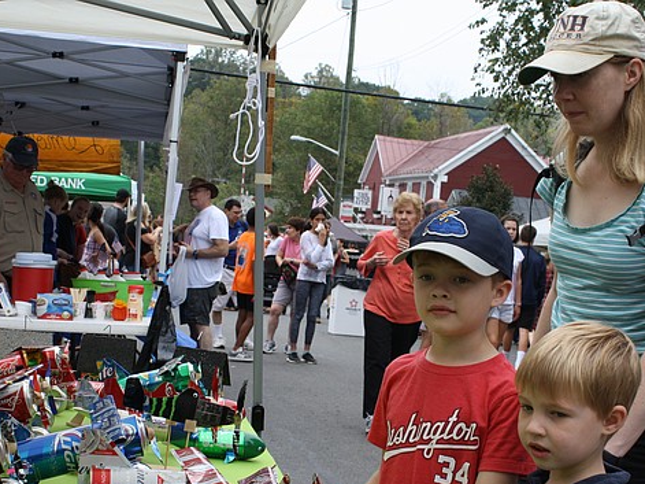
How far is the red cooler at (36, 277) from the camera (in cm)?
553.5
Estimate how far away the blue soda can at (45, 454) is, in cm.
191.6
